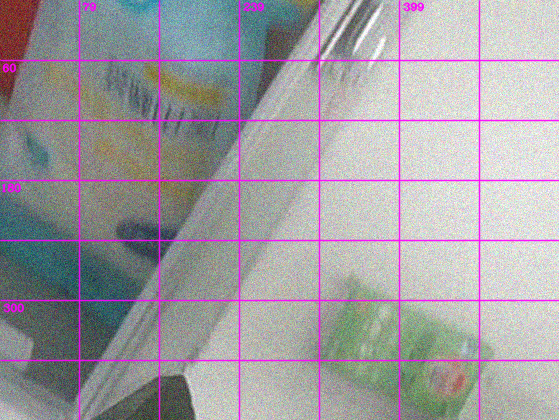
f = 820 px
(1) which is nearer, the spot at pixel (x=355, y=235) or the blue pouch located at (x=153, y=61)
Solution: Going with the blue pouch located at (x=153, y=61).
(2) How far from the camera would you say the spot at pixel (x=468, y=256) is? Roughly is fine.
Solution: That's 31 centimeters.
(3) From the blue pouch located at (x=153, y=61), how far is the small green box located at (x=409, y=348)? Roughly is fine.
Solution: Straight line: 13 centimeters.
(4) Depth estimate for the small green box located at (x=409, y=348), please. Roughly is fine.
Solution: I'd say 29 centimeters.
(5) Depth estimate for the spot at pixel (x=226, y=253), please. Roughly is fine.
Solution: 25 centimeters, roughly.
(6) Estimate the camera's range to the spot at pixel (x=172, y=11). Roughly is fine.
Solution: 25 centimeters or so.
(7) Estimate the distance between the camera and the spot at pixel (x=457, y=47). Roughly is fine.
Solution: Approximately 31 centimeters.
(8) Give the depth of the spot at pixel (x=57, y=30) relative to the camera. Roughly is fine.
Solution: Estimated at 28 centimeters.
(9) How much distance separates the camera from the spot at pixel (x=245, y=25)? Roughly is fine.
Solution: Roughly 25 centimeters.
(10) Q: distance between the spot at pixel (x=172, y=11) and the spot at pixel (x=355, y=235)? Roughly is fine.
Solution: Approximately 11 centimeters.
